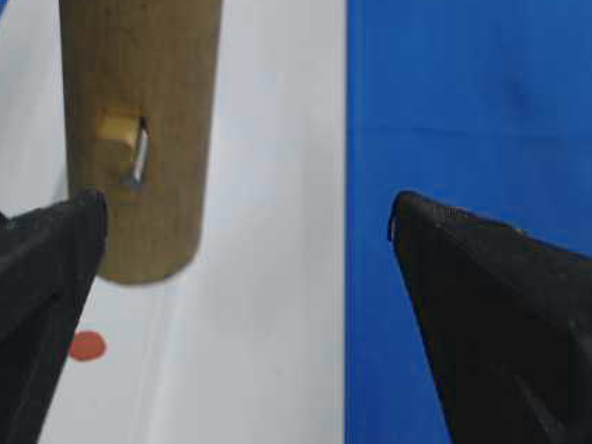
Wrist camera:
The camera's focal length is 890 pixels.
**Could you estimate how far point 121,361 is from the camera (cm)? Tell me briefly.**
Around 37.1 centimeters.

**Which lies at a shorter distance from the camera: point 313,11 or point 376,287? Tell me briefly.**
The closer one is point 376,287.

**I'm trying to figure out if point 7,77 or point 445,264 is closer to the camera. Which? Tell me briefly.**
Point 445,264 is closer.

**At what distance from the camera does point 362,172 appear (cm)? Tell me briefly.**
That's 48.6 centimeters.

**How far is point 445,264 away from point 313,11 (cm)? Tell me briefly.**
Roughly 46.4 centimeters in a straight line.

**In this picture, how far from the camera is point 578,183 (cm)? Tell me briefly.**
Roughly 49.1 centimeters from the viewpoint.

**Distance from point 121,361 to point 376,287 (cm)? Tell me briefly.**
approx 13.0 centimeters

